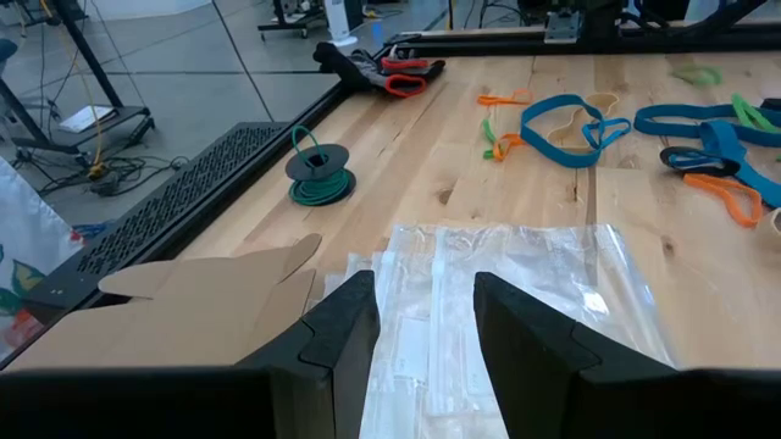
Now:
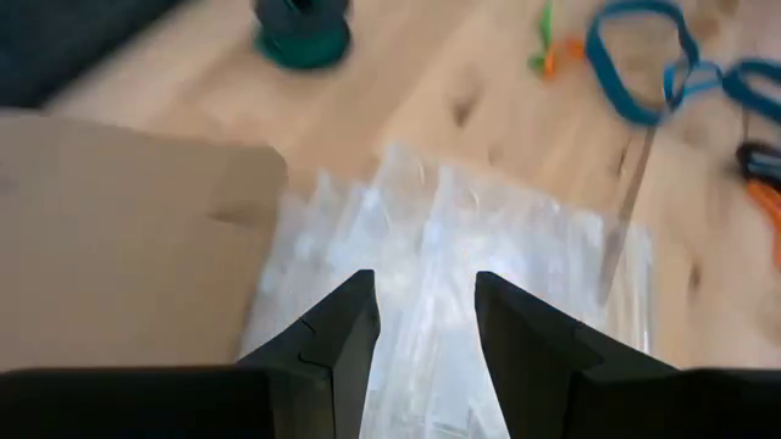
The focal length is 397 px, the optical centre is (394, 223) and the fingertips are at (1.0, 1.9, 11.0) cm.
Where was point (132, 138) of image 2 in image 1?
[223, 261]
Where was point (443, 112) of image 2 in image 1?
[430, 200]
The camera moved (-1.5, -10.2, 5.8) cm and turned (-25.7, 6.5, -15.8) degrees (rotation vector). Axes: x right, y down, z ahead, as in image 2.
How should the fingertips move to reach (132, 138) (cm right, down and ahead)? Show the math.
Same point in image 1: (223, 261)
Lens distortion: small
Without the rotation = (223, 261) rotated by (25.7, -6.5, 15.8) degrees = (170, 10)
Disparity in y = 10 - 138 = -128 px
Pixels from centre = 10 - 223 = -213 px
Depth = (focal length * move down - pixels from centre * move ahead) / disparity = (397 * (-10.2) - (-213) * 5.8) / (-128) = (-4049.4 - (-1235.4)) / (-128) = -2814 / (-128) = 22.0 cm
Right of the camera ~ -14.7 cm
Down from the camera ~ -4.8 cm
From the fingertips = (right, down, depth) - fingertips = (-14.7, -4.8, 22.0) - (1.0, 1.9, 11.0) = (-15.7, -6.7, 11.0) cm
Would closing now pinch that exact spot? no
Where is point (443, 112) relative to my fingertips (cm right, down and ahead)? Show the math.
Same point in image 1: (430, 200)
Lens distortion: small
Without the rotation = (430, 200) rotated by (25.7, -6.5, 15.8) degrees = (419, 12)
Disparity in y = 12 - 112 = -100 px
Pixels from centre = 12 - 223 = -211 px
Depth = (focal length * move down - pixels from centre * move ahead) / disparity = (397 * (-10.2) - (-211) * 5.8) / (-100) = (-4049.4 - (-1223.8)) / (-100) = -2825.6 / (-100) = 28.3 cm
Right of the camera = (x - centre x) * depth / focal length = (443 - 394) * 28.3 / 397 = 3.5 cm
Down from the camera = (y - centre y) * depth / focal length = (112 - 223) * 28.3 / 397 = -7.9 cm
From the fingertips = (right, down, depth) - fingertips = (3.5, -7.9, 28.3) - (1.0, 1.9, 11.0) = (2.5, -9.8, 17.3) cm
Would closing now pinch that exact spot? no
